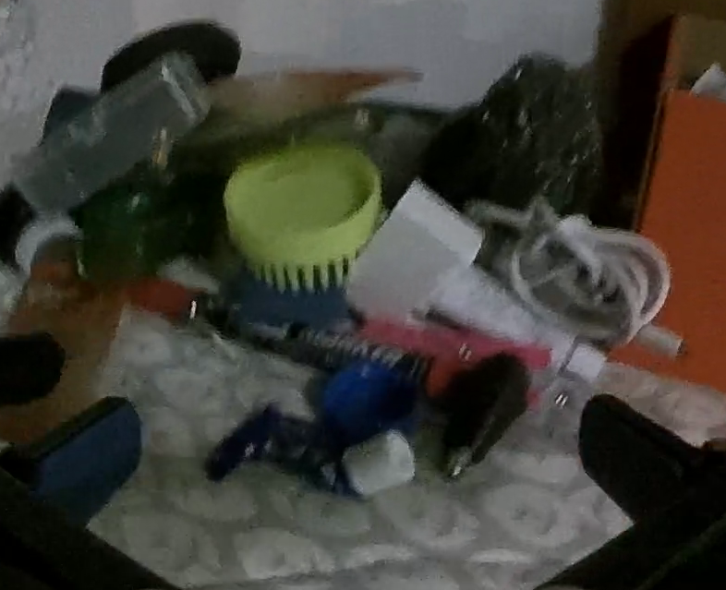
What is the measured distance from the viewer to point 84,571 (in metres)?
0.063

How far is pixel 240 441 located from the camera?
20.8 centimetres

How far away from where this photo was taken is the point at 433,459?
0.210 metres

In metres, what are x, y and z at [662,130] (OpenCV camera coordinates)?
(0.098, -0.053, 0.208)

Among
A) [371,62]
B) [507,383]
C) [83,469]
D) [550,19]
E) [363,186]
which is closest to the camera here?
[83,469]

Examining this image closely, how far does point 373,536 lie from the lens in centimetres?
18.4

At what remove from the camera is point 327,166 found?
0.248 m

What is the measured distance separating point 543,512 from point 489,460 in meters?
0.025

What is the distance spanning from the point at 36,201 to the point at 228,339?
0.322ft

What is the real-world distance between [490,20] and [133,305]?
0.282 m

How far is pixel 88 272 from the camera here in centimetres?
25.8

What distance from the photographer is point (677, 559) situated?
0.213 feet

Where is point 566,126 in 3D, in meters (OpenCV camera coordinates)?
(0.074, -0.060, 0.239)

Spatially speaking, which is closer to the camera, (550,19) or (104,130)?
(104,130)

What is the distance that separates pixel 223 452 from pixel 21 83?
0.459m

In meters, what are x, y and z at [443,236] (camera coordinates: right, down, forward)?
(0.027, -0.019, 0.232)

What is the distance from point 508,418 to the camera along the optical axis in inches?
8.38

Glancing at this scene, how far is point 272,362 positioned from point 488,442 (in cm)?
8.3

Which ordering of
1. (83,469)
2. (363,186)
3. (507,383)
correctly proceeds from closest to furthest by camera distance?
1. (83,469)
2. (507,383)
3. (363,186)

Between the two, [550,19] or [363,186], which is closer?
[363,186]

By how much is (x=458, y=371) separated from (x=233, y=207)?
0.315 ft

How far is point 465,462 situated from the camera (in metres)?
0.203

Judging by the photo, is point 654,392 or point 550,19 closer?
point 654,392
